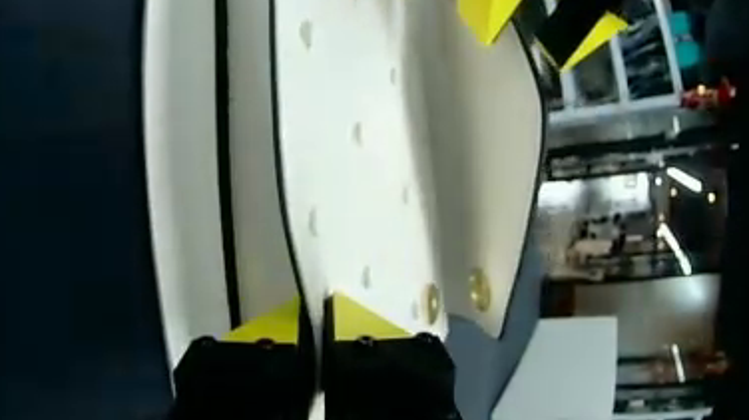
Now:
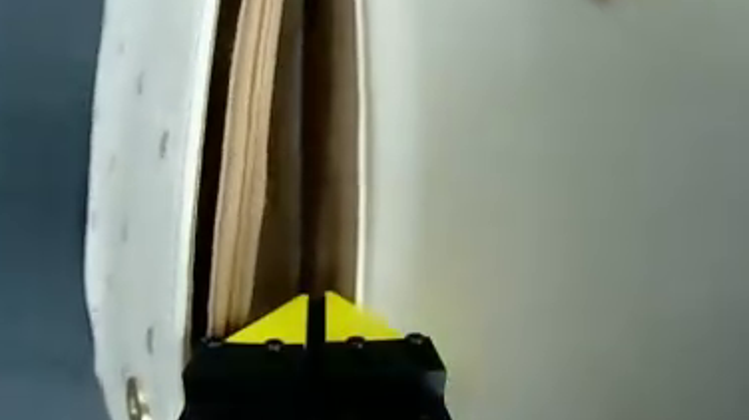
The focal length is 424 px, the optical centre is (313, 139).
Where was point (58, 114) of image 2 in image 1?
[40, 14]
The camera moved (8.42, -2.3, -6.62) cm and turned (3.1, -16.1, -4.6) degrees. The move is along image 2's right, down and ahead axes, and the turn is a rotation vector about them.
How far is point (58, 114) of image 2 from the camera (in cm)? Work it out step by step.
In image 1: (40, 14)
Lens distortion: too large to triangulate
Depth by eye ≈ 18.8 cm
